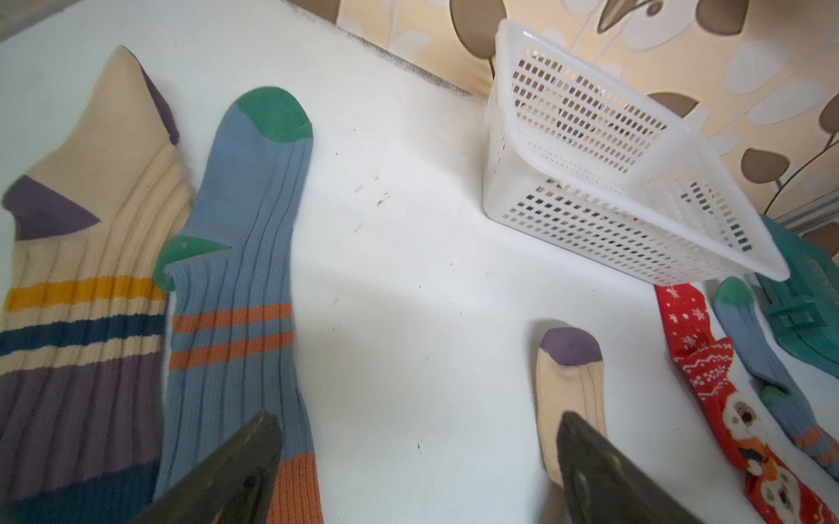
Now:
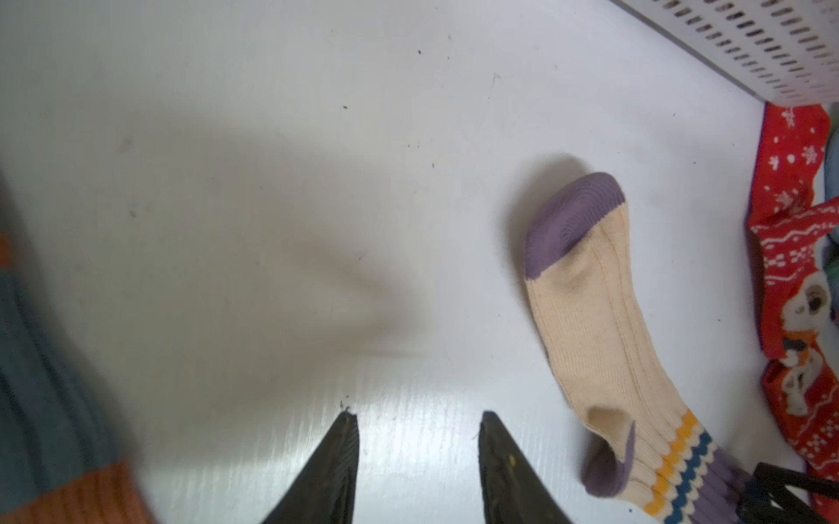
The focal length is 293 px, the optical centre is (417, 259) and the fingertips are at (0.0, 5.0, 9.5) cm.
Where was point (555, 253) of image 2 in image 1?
[557, 357]
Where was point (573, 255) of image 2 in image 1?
[567, 367]
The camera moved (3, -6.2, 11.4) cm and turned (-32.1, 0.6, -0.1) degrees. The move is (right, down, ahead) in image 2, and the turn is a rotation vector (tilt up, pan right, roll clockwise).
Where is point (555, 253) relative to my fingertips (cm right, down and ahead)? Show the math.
Same point in image 1: (557, 357)
Lens distortion: small, but non-square pixels can throw off triangulation
Estimated depth ≈ 15.0 cm
Right of the camera = (x - centre x) · depth / focal length = (555 - 417) · 15.0 / 293 = 7.1 cm
Down from the camera = (y - centre y) · depth / focal length = (253 - 259) · 15.0 / 293 = -0.3 cm
Offset = (right, down, depth) - fingertips = (7.1, -0.3, 15.0) - (0.0, 5.0, 9.5) = (7.1, -5.3, 5.5) cm
Between the fingers? no
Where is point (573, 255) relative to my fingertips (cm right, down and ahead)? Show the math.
Same point in image 1: (567, 367)
Lens distortion: small, but non-square pixels can throw off triangulation
Estimated depth ≈ 15.4 cm
Right of the camera = (x - centre x) · depth / focal length = (573 - 417) · 15.4 / 293 = 8.2 cm
Down from the camera = (y - centre y) · depth / focal length = (255 - 259) · 15.4 / 293 = -0.2 cm
Offset = (right, down, depth) - fingertips = (8.2, -0.2, 15.4) - (0.0, 5.0, 9.5) = (8.2, -5.2, 5.9) cm
Between the fingers? no
